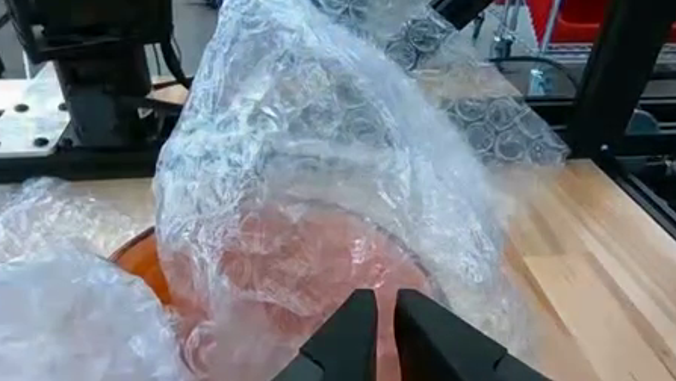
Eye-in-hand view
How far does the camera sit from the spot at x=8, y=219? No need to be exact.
Approx. 30 cm.
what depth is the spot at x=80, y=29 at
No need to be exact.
Approx. 29 cm.
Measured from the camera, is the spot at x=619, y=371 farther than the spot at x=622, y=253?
No.
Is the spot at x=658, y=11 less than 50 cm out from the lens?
Yes.
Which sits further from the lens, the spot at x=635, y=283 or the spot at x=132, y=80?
The spot at x=132, y=80.
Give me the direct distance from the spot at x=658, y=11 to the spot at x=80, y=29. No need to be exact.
Approx. 36 cm.
